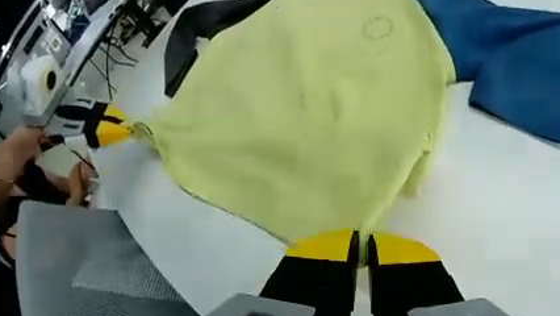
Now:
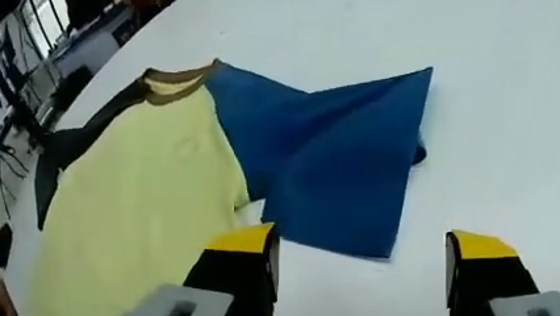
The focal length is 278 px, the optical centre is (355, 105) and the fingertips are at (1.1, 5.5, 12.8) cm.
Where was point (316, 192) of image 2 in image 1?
[517, 84]
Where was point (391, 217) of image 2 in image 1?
out of view
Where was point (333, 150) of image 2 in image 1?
[532, 55]
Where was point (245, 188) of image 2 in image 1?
[453, 70]
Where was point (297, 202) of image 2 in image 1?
[504, 89]
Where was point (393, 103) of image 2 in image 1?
out of view
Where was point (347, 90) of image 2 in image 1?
[531, 12]
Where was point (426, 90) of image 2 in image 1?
out of view
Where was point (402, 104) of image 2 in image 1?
out of view
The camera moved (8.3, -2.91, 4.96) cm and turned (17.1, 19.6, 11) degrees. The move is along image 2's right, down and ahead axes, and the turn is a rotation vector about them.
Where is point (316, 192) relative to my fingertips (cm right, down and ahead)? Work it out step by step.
Same point in image 1: (517, 84)
Lens distortion: too large to triangulate
Depth by eye ≈ 17.3 cm
Right of the camera ≈ -2.6 cm
Down from the camera ≈ 5.7 cm
From the fingertips = (right, down, depth) - fingertips = (-2.6, 5.7, 17.3) - (1.1, 5.5, 12.8) = (-3.7, 0.2, 4.5) cm
Between the fingers? no
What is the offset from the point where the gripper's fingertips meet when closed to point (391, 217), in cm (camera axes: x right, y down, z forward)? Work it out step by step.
Same point in image 1: out of view, so can't triangulate
Depth by eye ≈ 15.7 cm
Right of the camera ≈ 2.2 cm
Down from the camera ≈ 6.8 cm
From the fingertips = (right, down, depth) - fingertips = (2.2, 6.8, 15.7) - (1.1, 5.5, 12.8) = (1.1, 1.3, 2.9) cm
Between the fingers? no
